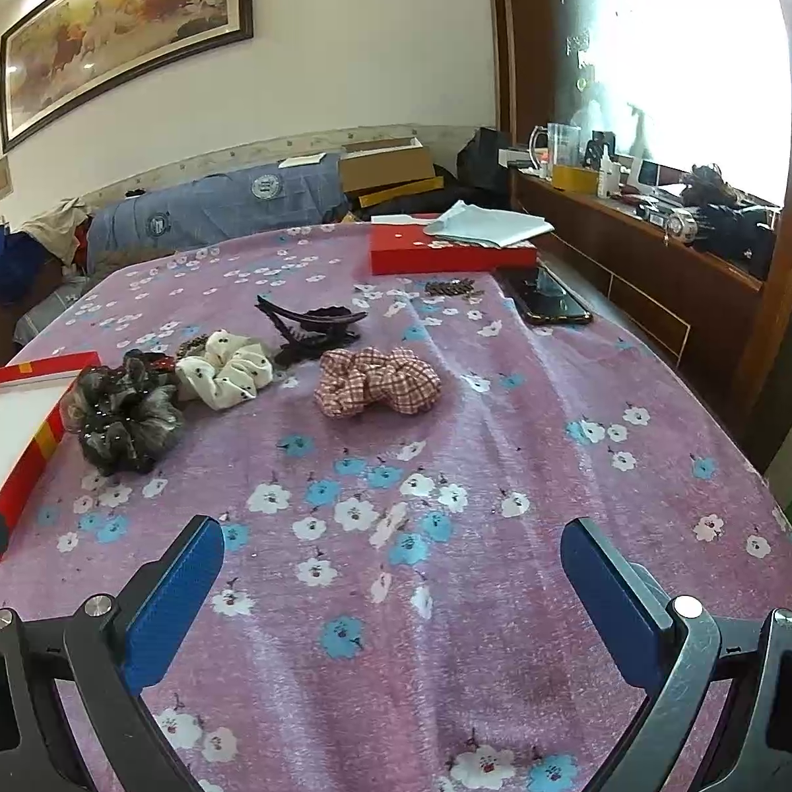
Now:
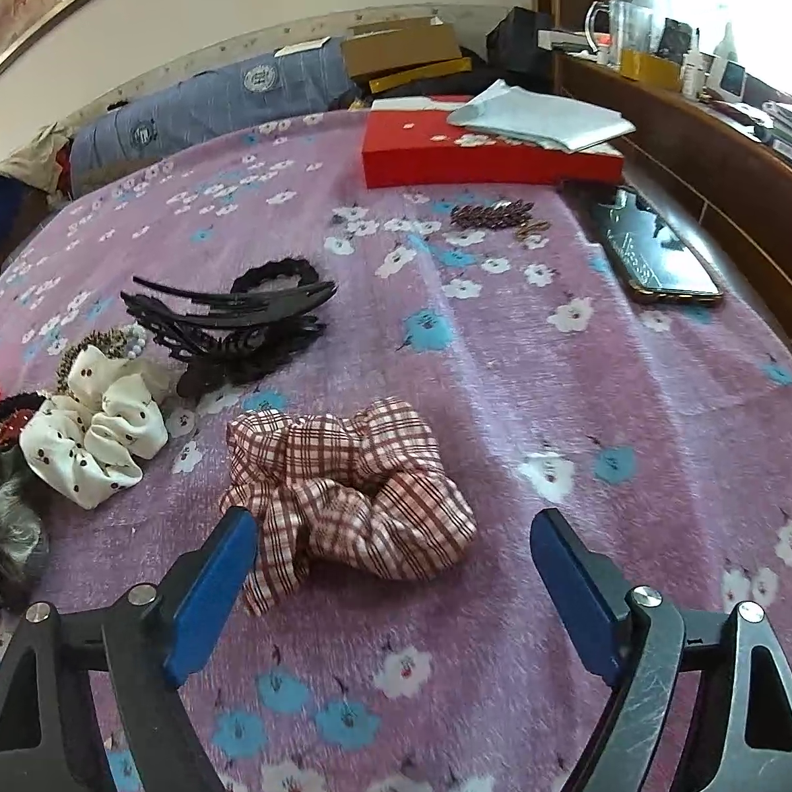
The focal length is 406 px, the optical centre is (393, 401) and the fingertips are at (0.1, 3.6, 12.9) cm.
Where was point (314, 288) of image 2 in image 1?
[355, 314]
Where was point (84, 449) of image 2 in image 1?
[223, 375]
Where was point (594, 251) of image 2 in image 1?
[508, 301]
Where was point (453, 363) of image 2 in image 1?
[428, 344]
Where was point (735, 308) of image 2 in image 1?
[599, 322]
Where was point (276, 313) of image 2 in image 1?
[338, 319]
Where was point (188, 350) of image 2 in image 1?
[287, 339]
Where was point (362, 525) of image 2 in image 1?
[393, 376]
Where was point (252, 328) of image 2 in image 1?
[325, 326]
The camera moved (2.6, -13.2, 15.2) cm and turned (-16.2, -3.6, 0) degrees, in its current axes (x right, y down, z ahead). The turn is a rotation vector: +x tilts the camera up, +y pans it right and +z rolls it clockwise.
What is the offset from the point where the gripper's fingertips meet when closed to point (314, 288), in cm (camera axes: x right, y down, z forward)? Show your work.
In image 1: (355, 314)
Lens distortion: small
With the camera's turn undone = (355, 314) rotated by (16.2, 3.6, 0) degrees = (378, 183)
Parallax in y = 183 - 288 = -105 px
Pixels from centre = 183 - 401 = -218 px
Depth = (focal length * move down - pixels from centre * move ahead) / parallax = (406 * (-13.2) - (-218) * 15.2) / (-105) = (-5359.2 - (-3313.6)) / (-105) = -2045.6 / (-105) = 19.5 cm
Right of the camera ~ -4.0 cm
Down from the camera ~ -5.6 cm
From the fingertips = (right, down, depth) - fingertips = (-4.0, -5.6, 19.5) - (0.1, 3.6, 12.9) = (-4.1, -9.2, 6.6) cm
Between the fingers? no
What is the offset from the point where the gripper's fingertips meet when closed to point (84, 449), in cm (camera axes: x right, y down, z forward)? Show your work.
In image 1: (223, 375)
Lens distortion: too large to triangulate
Estimated depth ~ 15.0 cm
Right of the camera ~ -14.6 cm
Down from the camera ~ 2.3 cm
From the fingertips = (right, down, depth) - fingertips = (-14.6, 2.3, 15.0) - (0.1, 3.6, 12.9) = (-14.7, -1.3, 2.1) cm
Between the fingers? no
